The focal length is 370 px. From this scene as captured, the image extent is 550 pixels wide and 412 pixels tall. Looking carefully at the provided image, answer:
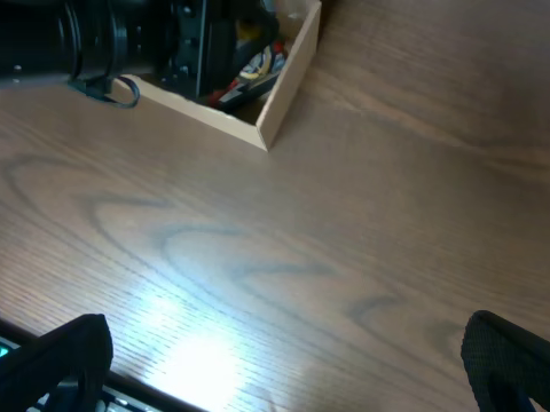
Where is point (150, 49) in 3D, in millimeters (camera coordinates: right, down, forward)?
(-70, -88, 210)

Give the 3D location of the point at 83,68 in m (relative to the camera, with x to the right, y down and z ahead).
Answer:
(-0.097, -0.070, 0.189)

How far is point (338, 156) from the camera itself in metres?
0.42

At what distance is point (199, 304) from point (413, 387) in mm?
254

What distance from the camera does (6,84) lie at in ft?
0.56

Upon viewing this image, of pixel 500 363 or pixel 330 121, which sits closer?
pixel 500 363

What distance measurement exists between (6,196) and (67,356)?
1.514 feet

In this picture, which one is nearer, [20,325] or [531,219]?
[531,219]

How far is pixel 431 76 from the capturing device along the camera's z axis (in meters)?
0.42

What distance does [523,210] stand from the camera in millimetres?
408

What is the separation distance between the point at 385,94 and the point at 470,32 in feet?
0.41

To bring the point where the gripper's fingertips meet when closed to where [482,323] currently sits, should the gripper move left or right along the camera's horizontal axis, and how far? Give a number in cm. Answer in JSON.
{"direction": "right", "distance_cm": 4.6}

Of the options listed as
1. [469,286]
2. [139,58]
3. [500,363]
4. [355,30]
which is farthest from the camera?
[355,30]

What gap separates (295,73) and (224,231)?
18.9cm

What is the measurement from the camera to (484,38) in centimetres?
42.3

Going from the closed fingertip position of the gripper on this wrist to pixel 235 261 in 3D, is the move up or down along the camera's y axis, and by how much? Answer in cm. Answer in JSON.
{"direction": "down", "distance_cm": 2.9}

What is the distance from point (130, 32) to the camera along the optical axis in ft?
0.64

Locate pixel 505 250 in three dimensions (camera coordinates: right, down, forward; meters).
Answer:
(0.258, 0.049, 0.406)

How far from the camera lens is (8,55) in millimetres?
161

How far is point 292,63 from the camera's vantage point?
1.122ft

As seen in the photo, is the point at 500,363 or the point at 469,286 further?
the point at 469,286

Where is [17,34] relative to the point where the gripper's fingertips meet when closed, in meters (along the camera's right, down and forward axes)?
(-0.113, -0.108, 0.066)

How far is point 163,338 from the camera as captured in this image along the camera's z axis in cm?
42.5

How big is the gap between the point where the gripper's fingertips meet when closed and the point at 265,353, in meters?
0.35

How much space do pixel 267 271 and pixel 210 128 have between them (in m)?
0.18

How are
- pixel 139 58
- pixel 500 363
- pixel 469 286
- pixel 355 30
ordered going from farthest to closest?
1. pixel 355 30
2. pixel 469 286
3. pixel 139 58
4. pixel 500 363

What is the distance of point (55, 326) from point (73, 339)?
1.391 feet
